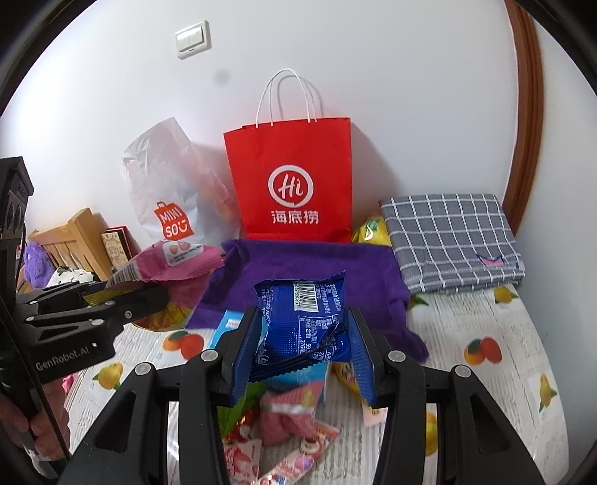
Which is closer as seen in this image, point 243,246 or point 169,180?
point 169,180

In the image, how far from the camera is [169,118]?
1.113 feet

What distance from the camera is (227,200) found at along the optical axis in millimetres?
483

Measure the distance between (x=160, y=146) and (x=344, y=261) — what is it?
1.392 feet

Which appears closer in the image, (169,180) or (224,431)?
(224,431)

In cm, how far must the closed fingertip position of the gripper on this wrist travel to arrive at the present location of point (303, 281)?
2.1

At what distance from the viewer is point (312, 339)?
0.331ft

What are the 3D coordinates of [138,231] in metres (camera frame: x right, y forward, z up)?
(-0.597, 0.678, 0.083)

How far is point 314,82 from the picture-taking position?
369mm

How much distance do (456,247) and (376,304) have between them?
0.226 meters

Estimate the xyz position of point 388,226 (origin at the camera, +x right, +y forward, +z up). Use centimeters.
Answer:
(17.5, 44.4, 5.6)

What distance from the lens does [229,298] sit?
1.319 feet

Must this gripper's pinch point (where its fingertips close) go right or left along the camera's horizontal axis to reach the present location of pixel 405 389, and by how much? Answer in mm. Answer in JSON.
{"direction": "right", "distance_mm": 29}

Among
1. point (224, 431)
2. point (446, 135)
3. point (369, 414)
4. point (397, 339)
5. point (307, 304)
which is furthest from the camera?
point (446, 135)

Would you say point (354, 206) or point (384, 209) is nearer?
point (384, 209)

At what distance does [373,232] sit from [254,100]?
38.1 centimetres

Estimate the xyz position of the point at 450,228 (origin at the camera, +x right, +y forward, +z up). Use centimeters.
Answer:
(32.4, 43.0, 5.6)

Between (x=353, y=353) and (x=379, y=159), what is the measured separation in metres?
0.466

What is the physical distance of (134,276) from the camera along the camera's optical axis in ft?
0.407

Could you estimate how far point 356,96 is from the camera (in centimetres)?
37.8

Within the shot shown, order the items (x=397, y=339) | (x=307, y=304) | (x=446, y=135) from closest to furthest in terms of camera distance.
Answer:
(x=307, y=304) < (x=397, y=339) < (x=446, y=135)

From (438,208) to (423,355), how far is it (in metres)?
0.331

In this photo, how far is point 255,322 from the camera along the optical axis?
0.323ft

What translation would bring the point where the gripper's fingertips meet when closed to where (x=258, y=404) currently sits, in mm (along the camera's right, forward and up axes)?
(-53, 91, -137)

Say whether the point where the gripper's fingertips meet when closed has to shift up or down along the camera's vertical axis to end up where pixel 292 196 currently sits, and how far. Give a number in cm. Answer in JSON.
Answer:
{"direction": "up", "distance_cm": 14.4}

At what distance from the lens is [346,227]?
44.7cm

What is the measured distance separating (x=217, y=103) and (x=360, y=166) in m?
0.356
